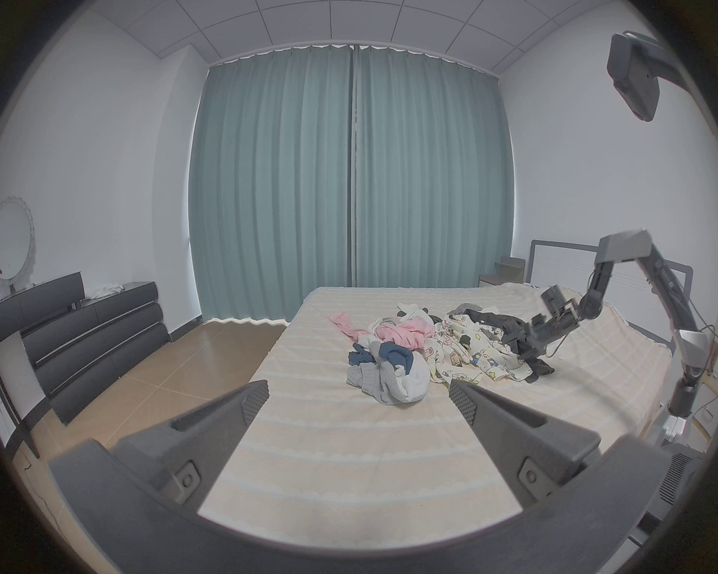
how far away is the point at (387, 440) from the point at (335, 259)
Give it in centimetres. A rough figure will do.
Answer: About 147 centimetres
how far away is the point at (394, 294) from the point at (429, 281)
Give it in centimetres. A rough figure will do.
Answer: About 64 centimetres
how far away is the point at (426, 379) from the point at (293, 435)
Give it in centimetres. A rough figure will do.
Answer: About 34 centimetres
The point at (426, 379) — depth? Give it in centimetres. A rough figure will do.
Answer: About 45 centimetres
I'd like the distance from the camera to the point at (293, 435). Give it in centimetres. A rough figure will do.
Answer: About 31 centimetres
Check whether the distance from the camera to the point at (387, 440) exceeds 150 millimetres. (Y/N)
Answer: Y
